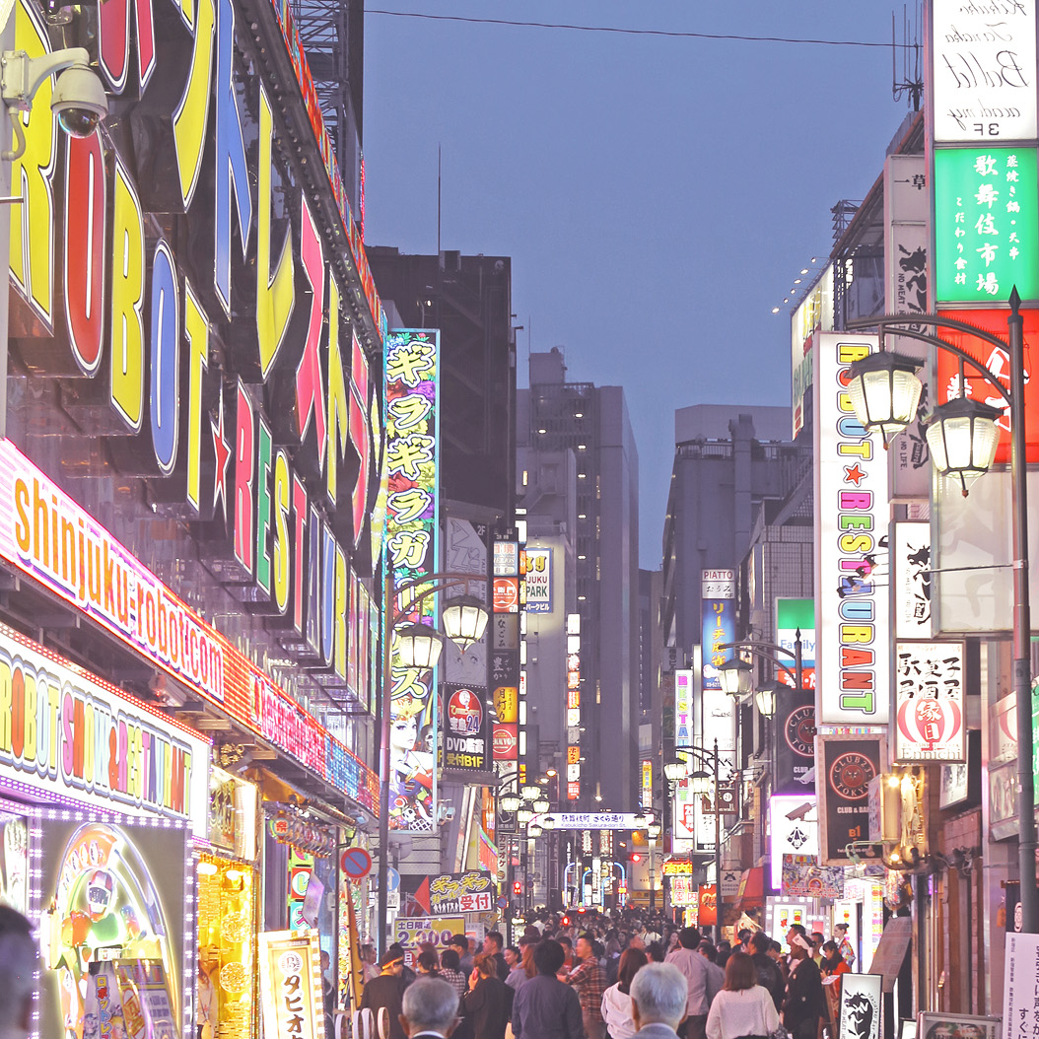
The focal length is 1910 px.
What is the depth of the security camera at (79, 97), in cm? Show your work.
Endpoints: (80, 66), (80, 136)
True size ≈ 33.8 cm
Apparent size = 136 - 66 = 70 px
Distance = focal length · true size / apparent size = 1910 · 33.8 / 70 = 922.3 cm
